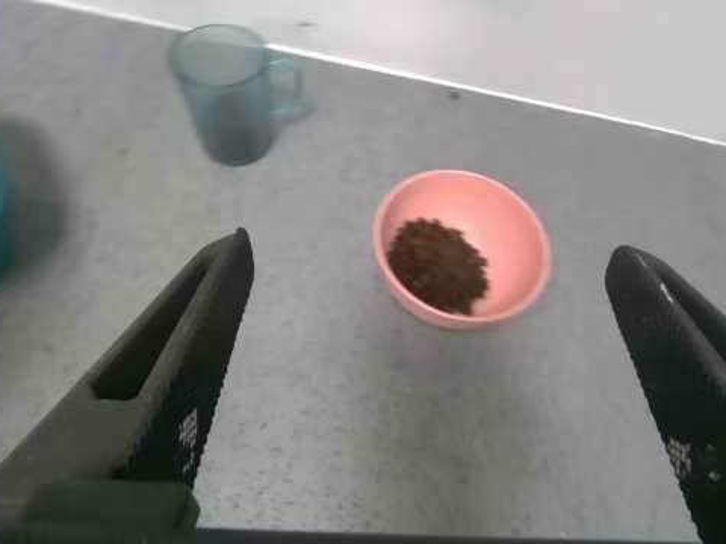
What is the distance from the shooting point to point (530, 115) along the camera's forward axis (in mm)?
594

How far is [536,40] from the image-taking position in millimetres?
540

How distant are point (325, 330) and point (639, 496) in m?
0.291

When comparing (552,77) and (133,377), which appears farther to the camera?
(552,77)

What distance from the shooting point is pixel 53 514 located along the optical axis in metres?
0.063

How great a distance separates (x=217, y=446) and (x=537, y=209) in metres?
0.387

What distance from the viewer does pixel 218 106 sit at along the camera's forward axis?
1.439 feet

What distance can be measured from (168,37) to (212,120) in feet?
0.777

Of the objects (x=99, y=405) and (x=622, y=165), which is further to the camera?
(x=622, y=165)

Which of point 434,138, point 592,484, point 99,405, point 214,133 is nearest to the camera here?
point 99,405

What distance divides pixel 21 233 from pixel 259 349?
247mm

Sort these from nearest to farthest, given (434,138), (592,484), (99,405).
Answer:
(99,405) → (592,484) → (434,138)

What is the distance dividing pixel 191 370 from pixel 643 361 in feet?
0.308

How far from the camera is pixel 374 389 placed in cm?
41.0

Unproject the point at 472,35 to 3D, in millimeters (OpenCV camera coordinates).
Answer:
(125, -268, 551)

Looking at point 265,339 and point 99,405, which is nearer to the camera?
point 99,405

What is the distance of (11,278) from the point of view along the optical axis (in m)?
0.435

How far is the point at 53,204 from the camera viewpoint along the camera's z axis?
47.6 centimetres

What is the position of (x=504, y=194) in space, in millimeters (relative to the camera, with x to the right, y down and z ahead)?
(128, -70, 438)

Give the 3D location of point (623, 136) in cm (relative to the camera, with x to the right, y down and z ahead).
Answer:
(32.3, -16.7, 59.0)

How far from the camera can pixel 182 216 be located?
18.94 inches

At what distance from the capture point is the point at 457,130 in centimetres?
57.0

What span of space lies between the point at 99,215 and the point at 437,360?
344mm
